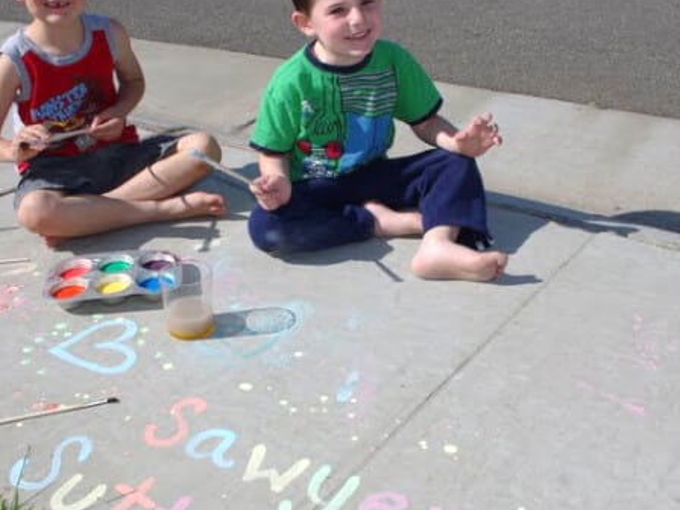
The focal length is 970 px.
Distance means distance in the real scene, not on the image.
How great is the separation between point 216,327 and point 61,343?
0.43m

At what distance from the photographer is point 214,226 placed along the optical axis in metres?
3.40

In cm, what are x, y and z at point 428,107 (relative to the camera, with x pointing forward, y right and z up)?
(320, 29, 49)

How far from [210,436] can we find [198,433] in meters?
0.03

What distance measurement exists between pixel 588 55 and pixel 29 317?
3.55 meters

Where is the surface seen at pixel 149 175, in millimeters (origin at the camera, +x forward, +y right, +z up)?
(3468, -684, 286)

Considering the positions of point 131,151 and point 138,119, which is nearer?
point 131,151

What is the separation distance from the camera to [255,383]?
2.45m

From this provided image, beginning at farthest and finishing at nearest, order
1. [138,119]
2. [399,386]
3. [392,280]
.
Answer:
[138,119], [392,280], [399,386]

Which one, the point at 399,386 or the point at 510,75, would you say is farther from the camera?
the point at 510,75

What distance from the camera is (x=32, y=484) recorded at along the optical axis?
6.94 feet

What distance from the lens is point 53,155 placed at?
3.45 meters

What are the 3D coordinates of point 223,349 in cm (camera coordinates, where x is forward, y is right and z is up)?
(261, -31, -26)

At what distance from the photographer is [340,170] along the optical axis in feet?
10.6

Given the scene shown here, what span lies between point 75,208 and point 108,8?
4312 mm

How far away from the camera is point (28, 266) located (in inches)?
123

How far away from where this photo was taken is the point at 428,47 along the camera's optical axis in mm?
5542

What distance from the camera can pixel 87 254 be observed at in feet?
10.5

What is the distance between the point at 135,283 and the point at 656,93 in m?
2.83

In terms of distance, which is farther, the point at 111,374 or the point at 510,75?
the point at 510,75

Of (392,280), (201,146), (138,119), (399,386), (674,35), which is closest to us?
(399,386)

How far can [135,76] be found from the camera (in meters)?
3.58

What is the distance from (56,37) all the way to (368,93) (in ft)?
3.68
